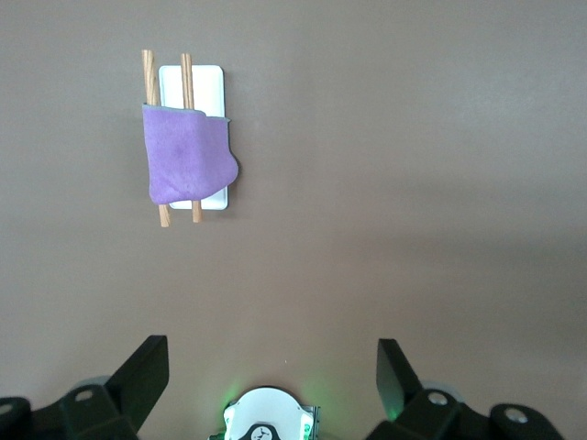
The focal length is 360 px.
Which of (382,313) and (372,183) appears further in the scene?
(382,313)

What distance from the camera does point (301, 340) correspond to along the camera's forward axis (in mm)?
703

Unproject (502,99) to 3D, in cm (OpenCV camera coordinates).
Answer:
(33.2, -20.1, 56.8)

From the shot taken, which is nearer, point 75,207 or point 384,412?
point 75,207

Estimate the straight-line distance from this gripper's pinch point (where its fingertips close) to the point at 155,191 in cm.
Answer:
40.4

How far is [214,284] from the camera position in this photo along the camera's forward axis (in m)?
0.68

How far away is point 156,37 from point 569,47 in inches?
25.59

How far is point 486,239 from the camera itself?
2.059 ft

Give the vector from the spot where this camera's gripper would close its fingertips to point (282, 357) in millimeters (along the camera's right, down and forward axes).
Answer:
(-17, 206, 551)

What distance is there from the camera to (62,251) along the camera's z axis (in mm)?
683

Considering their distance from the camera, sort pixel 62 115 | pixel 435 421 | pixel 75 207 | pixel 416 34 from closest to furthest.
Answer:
1. pixel 435 421
2. pixel 416 34
3. pixel 62 115
4. pixel 75 207

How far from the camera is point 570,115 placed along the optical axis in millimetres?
568

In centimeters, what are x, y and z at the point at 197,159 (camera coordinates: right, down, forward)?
(-14.4, -9.5, 51.9)

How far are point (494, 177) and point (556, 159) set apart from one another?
10.1cm

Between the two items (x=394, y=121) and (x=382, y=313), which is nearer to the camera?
(x=394, y=121)

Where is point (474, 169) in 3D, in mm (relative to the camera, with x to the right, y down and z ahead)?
(302, -93, 599)

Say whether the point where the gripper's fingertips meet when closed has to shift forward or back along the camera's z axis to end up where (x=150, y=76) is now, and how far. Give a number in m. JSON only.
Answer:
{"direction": "forward", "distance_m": 0.306}

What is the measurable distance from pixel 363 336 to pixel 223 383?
31.0 centimetres

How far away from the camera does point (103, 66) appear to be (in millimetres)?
592

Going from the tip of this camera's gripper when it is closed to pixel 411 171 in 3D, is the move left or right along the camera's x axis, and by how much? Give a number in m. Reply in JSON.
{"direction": "right", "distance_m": 0.207}

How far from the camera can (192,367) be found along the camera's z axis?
2.410 feet

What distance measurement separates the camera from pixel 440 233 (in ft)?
2.07

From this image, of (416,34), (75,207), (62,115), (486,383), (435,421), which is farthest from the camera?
(486,383)

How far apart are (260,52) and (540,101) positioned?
458 mm

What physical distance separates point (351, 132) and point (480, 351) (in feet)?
1.60

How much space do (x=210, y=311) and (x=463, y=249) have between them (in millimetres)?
490

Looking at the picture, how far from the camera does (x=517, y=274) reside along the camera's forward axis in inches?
25.21
